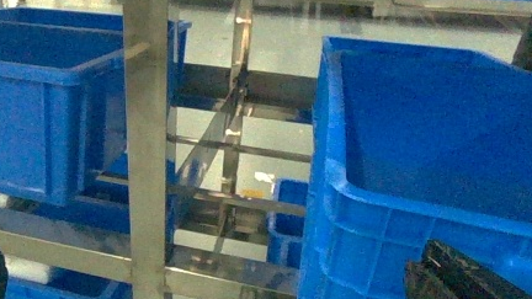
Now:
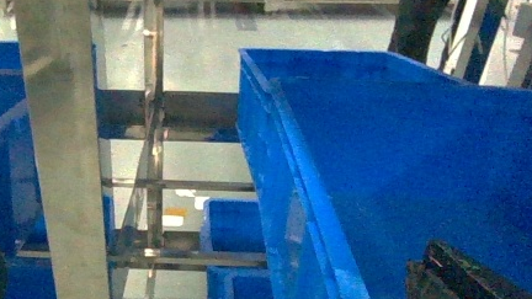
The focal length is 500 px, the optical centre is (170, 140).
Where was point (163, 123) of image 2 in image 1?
[244, 99]
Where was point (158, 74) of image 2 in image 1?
[245, 56]
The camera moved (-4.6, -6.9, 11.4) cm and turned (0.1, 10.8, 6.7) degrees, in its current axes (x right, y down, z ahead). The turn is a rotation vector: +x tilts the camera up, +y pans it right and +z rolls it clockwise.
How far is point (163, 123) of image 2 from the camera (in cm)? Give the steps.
In image 1: (244, 99)
Lens distortion: small
Without the rotation = (244, 99) rotated by (-0.1, -10.8, -6.7) degrees = (144, 97)
Shift in y = 97 - 123 = -26 px
Pixels from centre = 97 - 140 = -43 px
Depth = (focal length * move down - pixels from centre * move ahead) / shift = (500 * (-6.9) - (-43) * 11.4) / (-26) = (-3450 - (-490.2)) / (-26) = -2959.8 / (-26) = 113.8 cm
